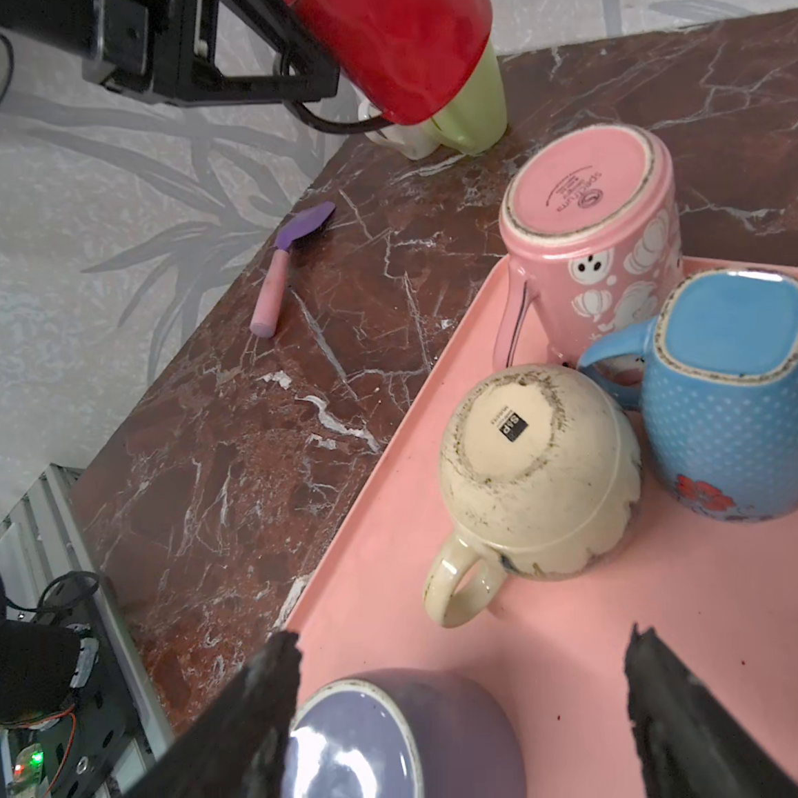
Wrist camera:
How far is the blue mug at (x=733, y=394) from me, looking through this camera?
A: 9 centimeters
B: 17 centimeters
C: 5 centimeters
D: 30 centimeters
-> B: 17 centimeters
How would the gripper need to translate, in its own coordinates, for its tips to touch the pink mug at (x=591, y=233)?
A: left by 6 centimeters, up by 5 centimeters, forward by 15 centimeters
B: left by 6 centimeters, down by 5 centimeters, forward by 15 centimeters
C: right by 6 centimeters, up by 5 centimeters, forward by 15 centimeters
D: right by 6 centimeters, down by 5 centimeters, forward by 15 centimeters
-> C: right by 6 centimeters, up by 5 centimeters, forward by 15 centimeters
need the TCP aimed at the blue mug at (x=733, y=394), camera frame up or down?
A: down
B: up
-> B: up
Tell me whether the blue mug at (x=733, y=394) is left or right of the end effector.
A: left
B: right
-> B: right
